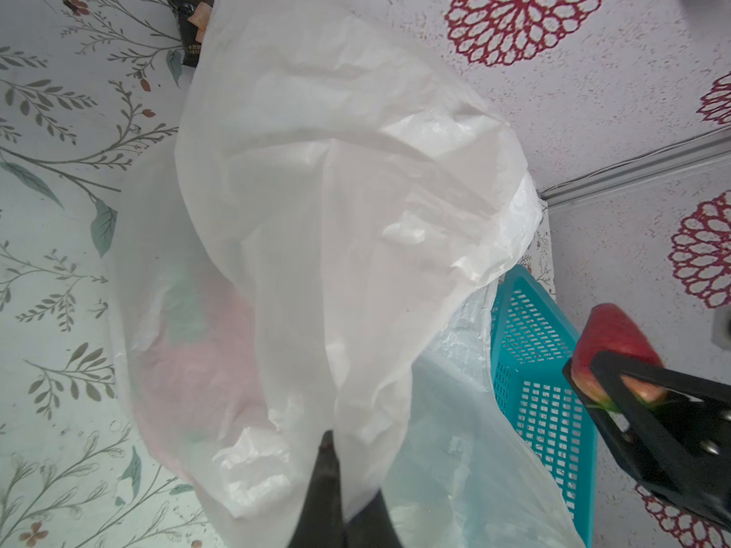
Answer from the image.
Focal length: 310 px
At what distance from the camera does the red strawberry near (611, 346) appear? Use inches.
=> 8.5 inches
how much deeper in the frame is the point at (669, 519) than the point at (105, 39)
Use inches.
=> 11.9 inches
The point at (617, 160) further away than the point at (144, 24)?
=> yes
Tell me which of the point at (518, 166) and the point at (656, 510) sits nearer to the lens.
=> the point at (518, 166)
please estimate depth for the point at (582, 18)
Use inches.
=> 14.6 inches
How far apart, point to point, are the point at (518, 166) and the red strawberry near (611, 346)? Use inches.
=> 6.4 inches
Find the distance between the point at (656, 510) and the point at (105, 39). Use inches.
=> 38.4 inches
